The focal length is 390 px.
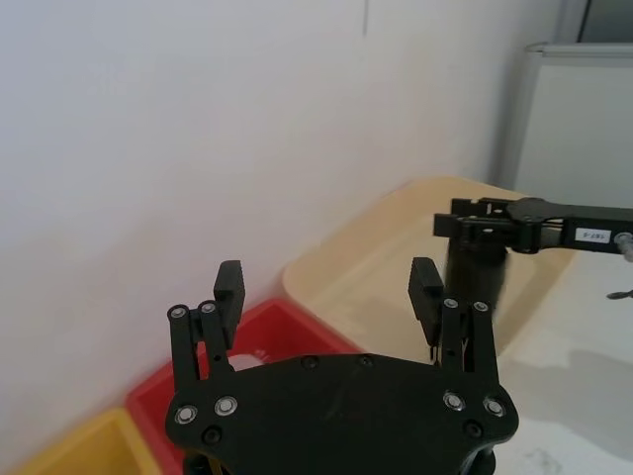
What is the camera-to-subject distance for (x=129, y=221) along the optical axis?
0.311m

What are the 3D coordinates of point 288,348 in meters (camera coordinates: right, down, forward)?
(-0.031, 0.126, 0.446)

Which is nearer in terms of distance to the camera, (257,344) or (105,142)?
(105,142)

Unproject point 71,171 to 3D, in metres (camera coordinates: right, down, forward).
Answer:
(-0.169, -0.047, 0.268)

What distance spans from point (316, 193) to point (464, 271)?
0.694 feet

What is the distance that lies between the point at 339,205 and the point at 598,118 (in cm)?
47.8

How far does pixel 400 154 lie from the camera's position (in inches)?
22.31

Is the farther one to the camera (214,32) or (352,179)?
(352,179)

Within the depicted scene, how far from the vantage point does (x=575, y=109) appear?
0.647 m

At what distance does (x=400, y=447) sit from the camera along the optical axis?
9.1cm

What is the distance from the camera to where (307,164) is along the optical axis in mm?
442

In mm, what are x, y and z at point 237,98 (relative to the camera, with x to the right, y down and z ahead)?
(-69, -125, 346)

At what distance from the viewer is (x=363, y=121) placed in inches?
18.98

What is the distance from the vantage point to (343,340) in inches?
15.02

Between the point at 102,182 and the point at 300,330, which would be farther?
the point at 300,330

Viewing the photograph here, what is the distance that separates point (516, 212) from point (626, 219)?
6.8cm

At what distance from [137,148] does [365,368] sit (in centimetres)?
26.2

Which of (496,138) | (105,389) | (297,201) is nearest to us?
(105,389)

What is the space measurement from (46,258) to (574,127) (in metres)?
0.772

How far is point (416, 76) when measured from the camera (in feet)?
1.707

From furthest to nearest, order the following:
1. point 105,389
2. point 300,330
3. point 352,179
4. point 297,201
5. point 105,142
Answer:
point 352,179 > point 297,201 > point 300,330 > point 105,389 > point 105,142

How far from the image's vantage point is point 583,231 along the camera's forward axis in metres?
0.276

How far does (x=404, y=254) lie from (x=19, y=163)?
1.606 feet
